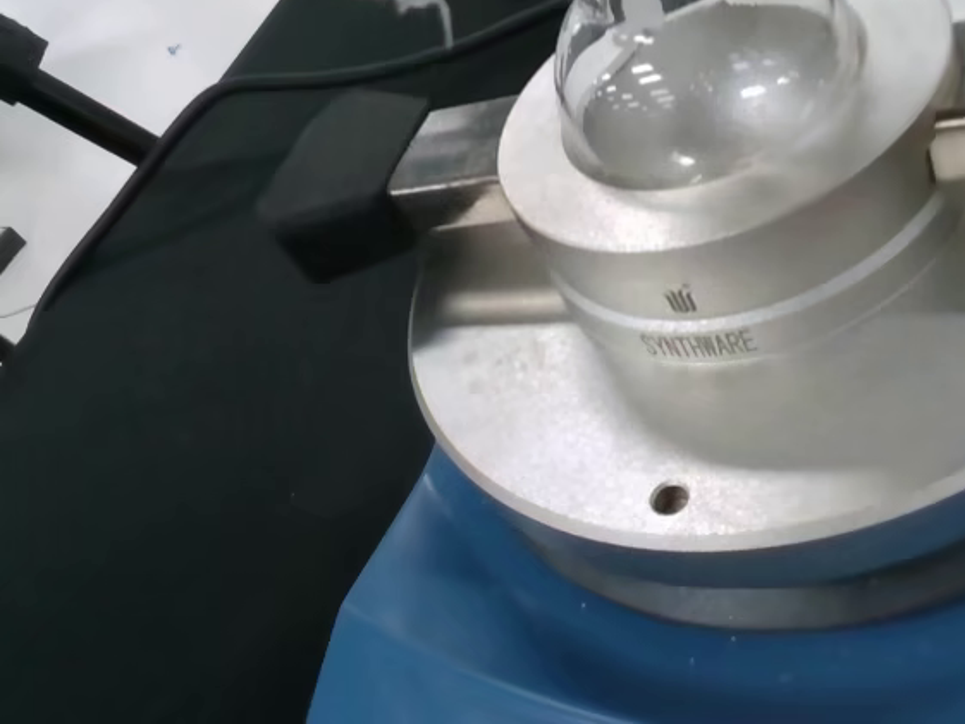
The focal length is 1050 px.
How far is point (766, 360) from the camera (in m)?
0.17
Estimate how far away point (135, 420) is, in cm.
39.4
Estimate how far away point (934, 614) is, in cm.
16.7
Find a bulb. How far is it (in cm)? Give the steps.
Location: (709, 43)
Edges: (559, 43), (860, 43)
Span in pixels = 860 - 559 = 301 px
Actual span: about 4.9 cm
Depth = focal length * actual span / span in pixels = 1050 * 4.9 / 301 = 17.1 cm
